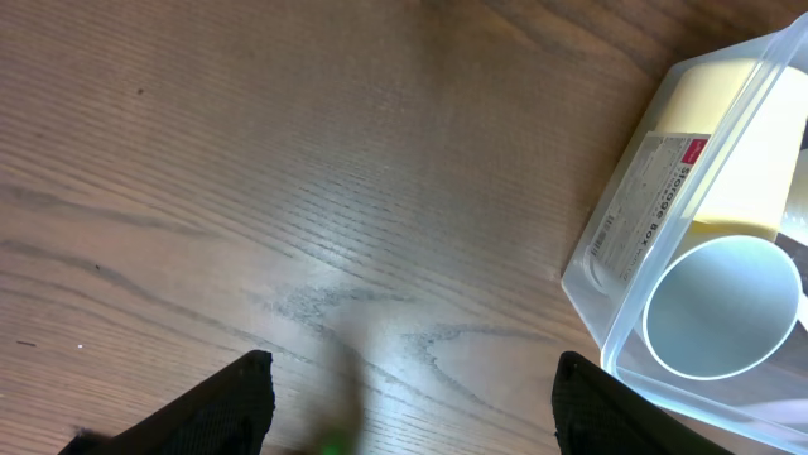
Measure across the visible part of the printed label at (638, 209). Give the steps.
Real size ≈ 7.8 cm
Edges: (607, 268), (678, 134)
Size in the image = √((678 - 607)² + (268 - 134)²) = 152 px
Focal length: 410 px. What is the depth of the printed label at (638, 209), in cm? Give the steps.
Depth = focal length × real size / size in the image = 410 × 7.8 / 152 = 21.0 cm
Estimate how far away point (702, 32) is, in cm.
24.3
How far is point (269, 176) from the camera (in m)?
0.269
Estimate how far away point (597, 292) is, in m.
0.228
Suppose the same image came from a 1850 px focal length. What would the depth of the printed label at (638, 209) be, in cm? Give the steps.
Depth = focal length × real size / size in the image = 1850 × 7.8 / 152 = 94.9 cm
